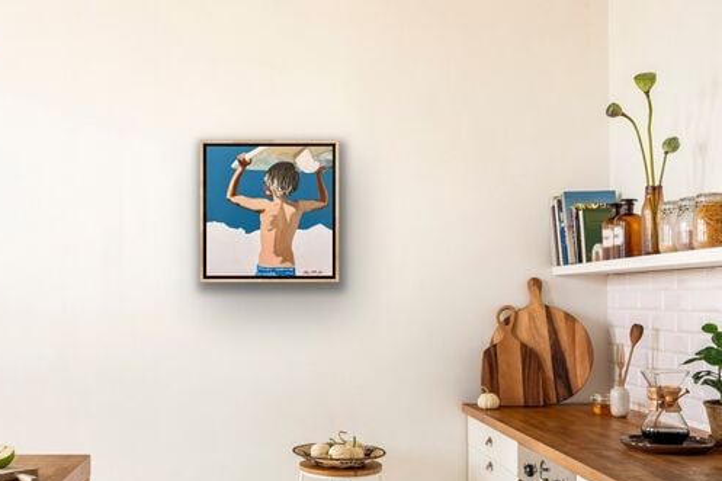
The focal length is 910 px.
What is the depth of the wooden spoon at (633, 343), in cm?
355.5
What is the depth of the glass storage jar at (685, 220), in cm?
287.6
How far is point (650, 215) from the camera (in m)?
3.199
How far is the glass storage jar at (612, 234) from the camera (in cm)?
346.5
